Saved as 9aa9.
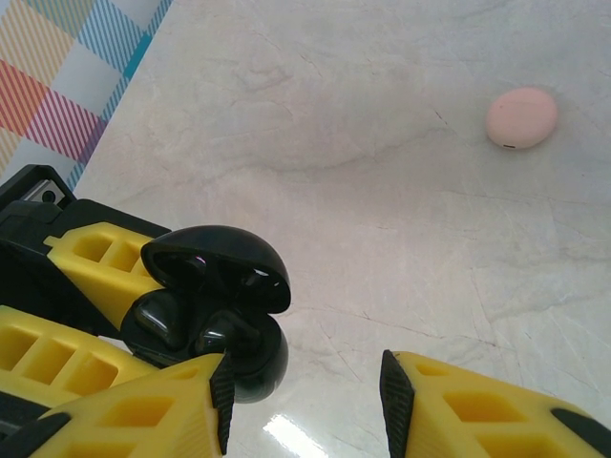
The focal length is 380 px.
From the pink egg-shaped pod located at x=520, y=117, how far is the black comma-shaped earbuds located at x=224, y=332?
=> roughly 290 mm
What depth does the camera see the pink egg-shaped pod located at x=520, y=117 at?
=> roughly 287 mm
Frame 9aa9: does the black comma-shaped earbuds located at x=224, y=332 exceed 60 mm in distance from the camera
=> yes
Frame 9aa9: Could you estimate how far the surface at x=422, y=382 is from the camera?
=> roughly 72 mm
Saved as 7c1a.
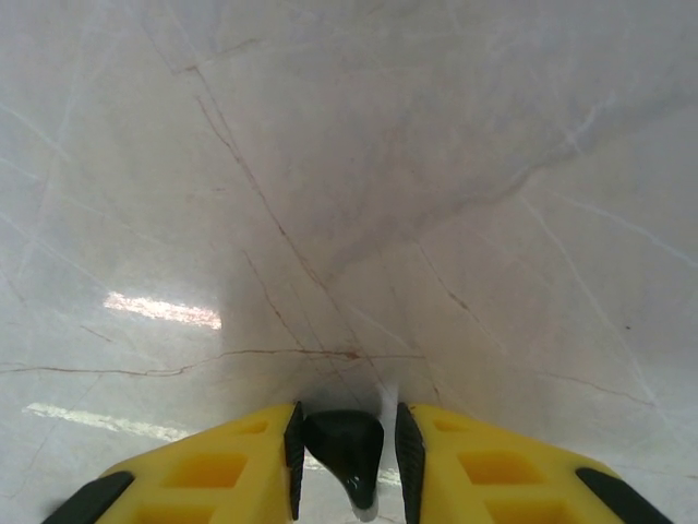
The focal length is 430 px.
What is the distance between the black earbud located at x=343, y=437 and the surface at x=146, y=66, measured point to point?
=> roughly 75 mm
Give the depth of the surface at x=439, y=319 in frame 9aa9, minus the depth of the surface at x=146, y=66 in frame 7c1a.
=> 225 mm
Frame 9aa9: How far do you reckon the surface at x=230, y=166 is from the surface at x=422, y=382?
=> roughly 407 mm
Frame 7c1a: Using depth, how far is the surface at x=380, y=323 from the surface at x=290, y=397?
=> roughly 26 mm
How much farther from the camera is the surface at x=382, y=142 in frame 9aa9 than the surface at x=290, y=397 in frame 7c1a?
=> 271 mm
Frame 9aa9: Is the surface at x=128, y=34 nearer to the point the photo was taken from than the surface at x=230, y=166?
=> no
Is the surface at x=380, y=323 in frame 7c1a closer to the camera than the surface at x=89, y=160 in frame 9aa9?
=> yes
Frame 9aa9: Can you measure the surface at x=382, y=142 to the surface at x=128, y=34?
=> roughly 544 mm
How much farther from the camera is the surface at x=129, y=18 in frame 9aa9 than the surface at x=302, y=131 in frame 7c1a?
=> 574 mm
